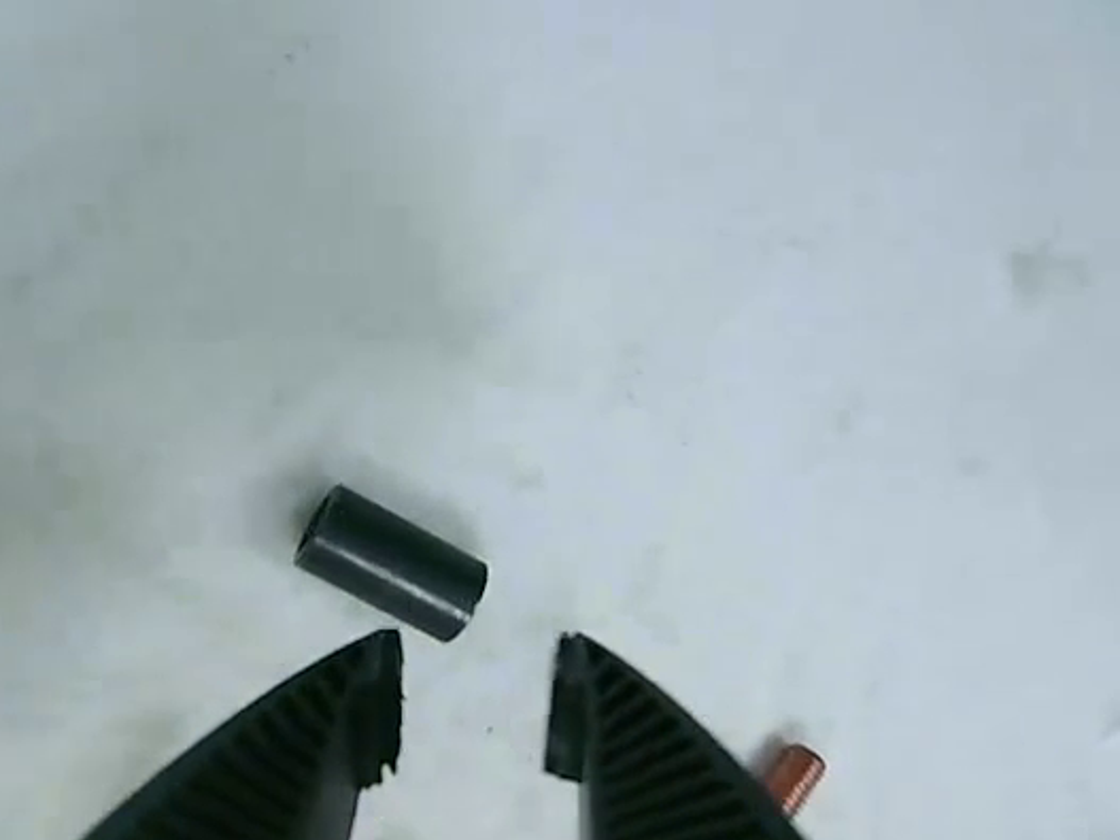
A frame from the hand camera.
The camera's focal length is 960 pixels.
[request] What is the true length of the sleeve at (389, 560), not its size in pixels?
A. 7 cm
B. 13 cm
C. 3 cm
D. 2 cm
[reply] C
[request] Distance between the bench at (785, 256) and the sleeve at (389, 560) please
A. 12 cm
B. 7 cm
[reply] A
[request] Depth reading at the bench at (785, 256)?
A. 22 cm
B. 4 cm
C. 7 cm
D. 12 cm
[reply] A
